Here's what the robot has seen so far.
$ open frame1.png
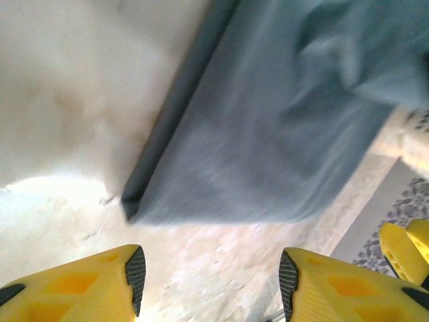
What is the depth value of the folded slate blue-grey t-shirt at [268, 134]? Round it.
16cm
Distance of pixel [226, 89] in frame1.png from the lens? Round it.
12cm
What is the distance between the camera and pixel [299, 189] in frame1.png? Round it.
20cm
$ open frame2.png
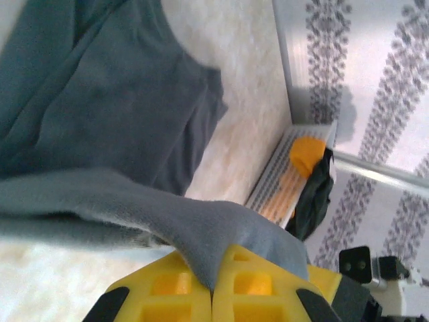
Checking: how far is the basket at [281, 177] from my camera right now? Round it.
59cm
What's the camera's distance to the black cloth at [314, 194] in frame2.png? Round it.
54cm
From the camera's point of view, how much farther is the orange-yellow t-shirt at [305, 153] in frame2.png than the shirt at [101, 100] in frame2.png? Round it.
33cm
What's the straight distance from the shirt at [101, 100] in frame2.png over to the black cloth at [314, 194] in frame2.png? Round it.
46cm
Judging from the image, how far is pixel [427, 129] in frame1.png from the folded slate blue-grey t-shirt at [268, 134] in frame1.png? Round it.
40cm
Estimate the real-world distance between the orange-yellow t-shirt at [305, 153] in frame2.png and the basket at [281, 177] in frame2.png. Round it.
7cm
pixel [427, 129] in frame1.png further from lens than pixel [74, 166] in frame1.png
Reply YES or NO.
YES
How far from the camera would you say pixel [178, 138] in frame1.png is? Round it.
12cm
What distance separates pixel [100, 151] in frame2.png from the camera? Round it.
23cm
